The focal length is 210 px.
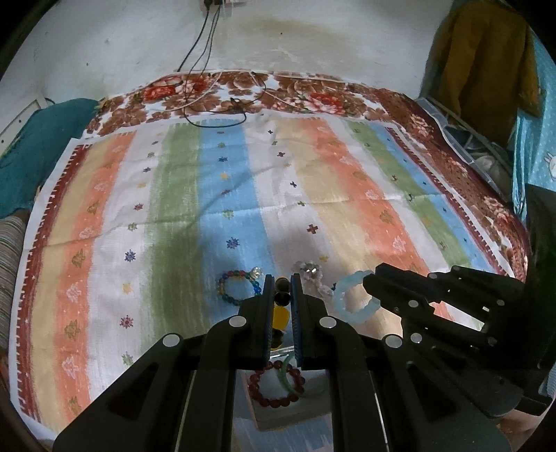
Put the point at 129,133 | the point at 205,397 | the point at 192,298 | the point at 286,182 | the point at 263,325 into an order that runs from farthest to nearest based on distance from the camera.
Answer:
1. the point at 129,133
2. the point at 286,182
3. the point at 192,298
4. the point at 263,325
5. the point at 205,397

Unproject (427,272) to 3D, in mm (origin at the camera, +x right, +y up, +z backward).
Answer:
(303, -90, -365)

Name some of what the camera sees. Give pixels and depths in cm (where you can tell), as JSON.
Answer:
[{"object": "clear tray", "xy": [278, 414]}, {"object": "dark red bead bracelet", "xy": [275, 384]}, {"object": "striped cloth", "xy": [174, 195], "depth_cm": 38.7}, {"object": "floral blanket", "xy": [243, 94], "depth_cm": 68.1}, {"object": "clear crystal bracelet", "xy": [311, 273]}, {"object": "plastic organiser box", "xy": [476, 146]}]

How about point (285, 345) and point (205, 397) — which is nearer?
point (205, 397)

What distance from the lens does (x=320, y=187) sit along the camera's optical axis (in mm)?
453

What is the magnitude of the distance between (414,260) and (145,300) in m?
0.496

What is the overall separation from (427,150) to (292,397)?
1.019 meters

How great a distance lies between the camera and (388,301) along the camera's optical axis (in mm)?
129

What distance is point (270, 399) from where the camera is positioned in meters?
0.209

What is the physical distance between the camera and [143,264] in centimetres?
29.2

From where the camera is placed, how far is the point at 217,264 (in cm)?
32.1

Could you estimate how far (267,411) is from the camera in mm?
197

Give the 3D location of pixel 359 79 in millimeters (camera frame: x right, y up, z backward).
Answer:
(398, 769, -845)

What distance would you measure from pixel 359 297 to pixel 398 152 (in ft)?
1.966

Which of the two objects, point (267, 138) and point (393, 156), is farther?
point (393, 156)

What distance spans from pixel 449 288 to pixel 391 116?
98.2cm

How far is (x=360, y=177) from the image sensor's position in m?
0.505

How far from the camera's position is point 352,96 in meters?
0.798
